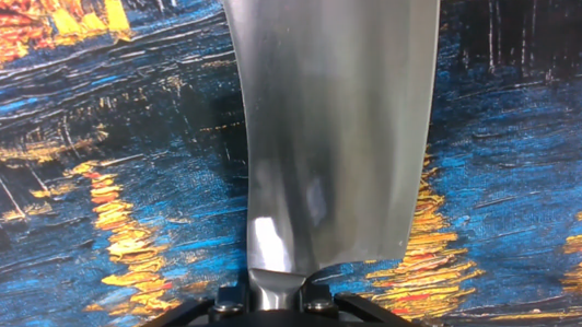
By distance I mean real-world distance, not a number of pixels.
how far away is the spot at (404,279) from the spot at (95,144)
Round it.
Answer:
~7 in
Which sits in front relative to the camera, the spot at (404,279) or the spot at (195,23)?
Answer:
the spot at (195,23)
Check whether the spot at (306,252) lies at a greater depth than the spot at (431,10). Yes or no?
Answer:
yes
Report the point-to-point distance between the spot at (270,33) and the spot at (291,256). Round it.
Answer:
~4 in
